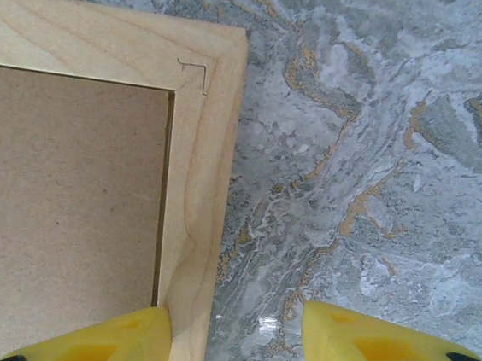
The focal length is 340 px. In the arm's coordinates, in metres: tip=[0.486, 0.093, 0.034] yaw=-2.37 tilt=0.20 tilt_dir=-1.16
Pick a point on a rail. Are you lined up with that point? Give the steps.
Rail: pixel (205, 159)
Where the gripper would land: (231, 289)
Gap right in the image ~ -0.007 m
Gap up in the image ~ 0.044 m
Image right, in the arm's axes = (cos(yaw), sin(yaw)) = (cos(-2.37), sin(-2.37)) = (-0.717, -0.697)
Image up, in the arm's axes = (-sin(yaw), cos(yaw)) = (0.697, -0.717)
Move = gap right * image right + gap up * image up = -0.007 * (-0.717, -0.697) + 0.044 * (0.697, -0.717) = (0.036, -0.027) m
Target = tip + move = (0.486, 0.093) + (0.036, -0.027) = (0.522, 0.066) m
Length of the move = sqrt(0.036**2 + (-0.027)**2) = 0.045 m
Lined up (within 0.02 m)? 0.045 >= 0.02, so no
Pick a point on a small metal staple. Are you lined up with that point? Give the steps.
Small metal staple: pixel (204, 77)
Where the gripper would land: (231, 289)
Gap right in the image ~ -0.007 m
Gap up in the image ~ 0.065 m
Image right, in the arm's axes = (cos(yaw), sin(yaw)) = (cos(-2.37), sin(-2.37)) = (-0.717, -0.697)
Image up, in the arm's axes = (-sin(yaw), cos(yaw)) = (0.697, -0.717)
Move = gap right * image right + gap up * image up = -0.007 * (-0.717, -0.697) + 0.065 * (0.697, -0.717) = (0.050, -0.042) m
Target = tip + move = (0.486, 0.093) + (0.050, -0.042) = (0.536, 0.051) m
Length of the move = sqrt(0.050**2 + (-0.042)**2) = 0.065 m
Lined up (within 0.02 m)? 0.065 >= 0.02, so no
